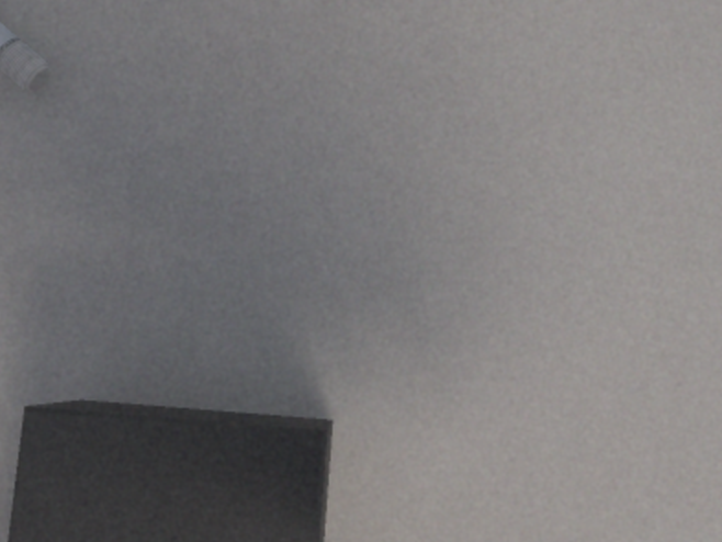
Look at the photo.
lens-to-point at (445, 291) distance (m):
0.20
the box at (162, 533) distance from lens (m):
0.16
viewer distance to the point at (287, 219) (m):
0.20
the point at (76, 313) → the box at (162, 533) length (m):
0.06
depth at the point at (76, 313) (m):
0.20
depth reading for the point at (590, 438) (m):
0.20
